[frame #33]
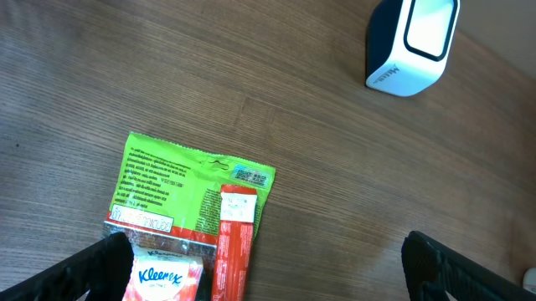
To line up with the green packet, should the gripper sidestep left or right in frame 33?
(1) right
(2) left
(2) left
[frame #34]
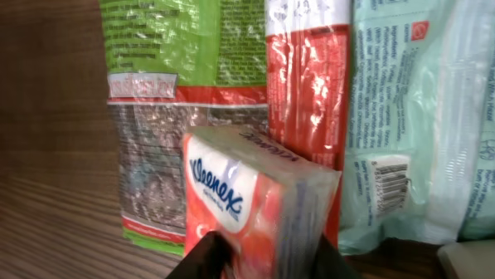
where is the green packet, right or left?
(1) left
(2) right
(2) right
